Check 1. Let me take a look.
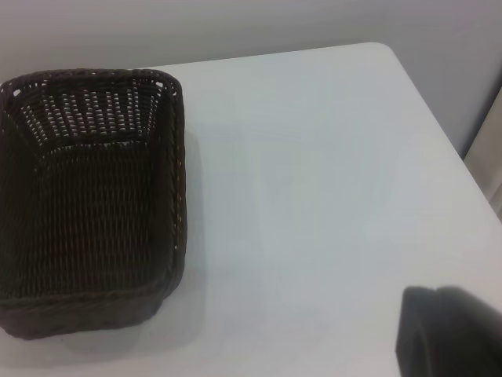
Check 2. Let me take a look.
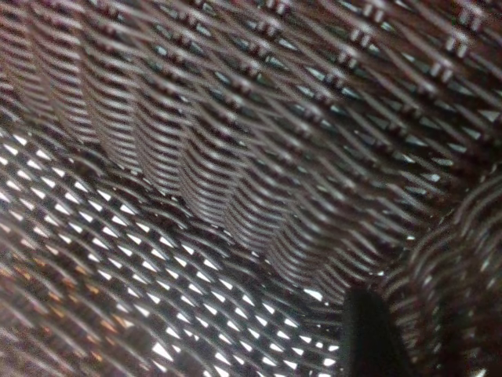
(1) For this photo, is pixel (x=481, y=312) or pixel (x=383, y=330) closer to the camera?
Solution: pixel (x=383, y=330)
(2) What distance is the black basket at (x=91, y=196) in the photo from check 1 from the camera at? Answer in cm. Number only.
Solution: 55.1
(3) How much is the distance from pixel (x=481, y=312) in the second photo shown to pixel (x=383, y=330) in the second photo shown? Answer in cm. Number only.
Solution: 4.1
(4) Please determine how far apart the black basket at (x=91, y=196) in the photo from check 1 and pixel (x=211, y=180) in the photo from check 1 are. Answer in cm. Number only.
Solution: 13.9
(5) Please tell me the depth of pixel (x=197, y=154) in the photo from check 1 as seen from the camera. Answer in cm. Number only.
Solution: 59.9
